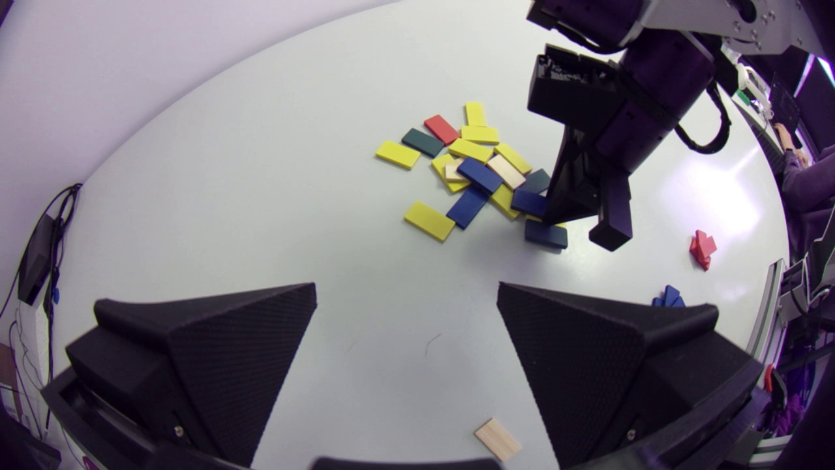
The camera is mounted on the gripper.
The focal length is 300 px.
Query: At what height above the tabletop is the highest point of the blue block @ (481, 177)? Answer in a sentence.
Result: Its top is 1.6 cm up.
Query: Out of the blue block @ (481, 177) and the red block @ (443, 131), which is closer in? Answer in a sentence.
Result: The blue block is closest.
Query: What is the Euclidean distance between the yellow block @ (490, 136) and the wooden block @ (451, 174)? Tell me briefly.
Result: 7.3 cm
